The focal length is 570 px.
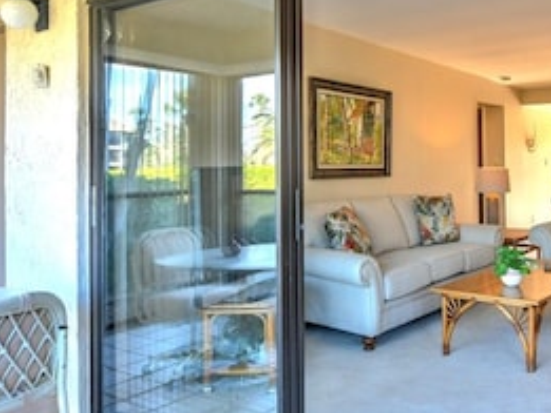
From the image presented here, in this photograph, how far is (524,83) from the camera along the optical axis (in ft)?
24.4

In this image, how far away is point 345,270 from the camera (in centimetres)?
391

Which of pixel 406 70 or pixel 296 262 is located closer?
pixel 296 262

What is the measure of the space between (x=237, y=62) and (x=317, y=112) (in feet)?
8.10

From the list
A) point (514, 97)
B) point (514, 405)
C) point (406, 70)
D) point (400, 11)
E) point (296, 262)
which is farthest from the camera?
point (514, 97)

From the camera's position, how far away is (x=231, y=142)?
247 cm

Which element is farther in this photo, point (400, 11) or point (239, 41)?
point (400, 11)

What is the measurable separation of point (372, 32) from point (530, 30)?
1.42m

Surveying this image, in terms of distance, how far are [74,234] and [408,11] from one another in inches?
111

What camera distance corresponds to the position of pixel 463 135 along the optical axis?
265 inches

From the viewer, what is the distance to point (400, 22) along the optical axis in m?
4.54

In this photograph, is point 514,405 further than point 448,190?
No

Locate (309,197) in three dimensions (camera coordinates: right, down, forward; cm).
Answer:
(33, -9, 492)

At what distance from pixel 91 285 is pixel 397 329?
2.28 metres

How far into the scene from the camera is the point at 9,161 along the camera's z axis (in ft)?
10.9

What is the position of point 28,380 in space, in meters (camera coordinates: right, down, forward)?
(-0.74, 0.54, 2.12)

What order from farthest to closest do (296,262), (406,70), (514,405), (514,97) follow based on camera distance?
(514,97) → (406,70) → (514,405) → (296,262)

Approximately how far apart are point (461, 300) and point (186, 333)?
186 cm

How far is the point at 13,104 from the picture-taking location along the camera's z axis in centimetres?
330

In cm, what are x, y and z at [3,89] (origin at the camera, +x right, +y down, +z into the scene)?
(-168, -79, 418)

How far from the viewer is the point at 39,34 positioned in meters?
3.11

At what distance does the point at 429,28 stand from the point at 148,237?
3.12 metres

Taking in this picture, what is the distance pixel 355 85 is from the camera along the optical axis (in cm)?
513
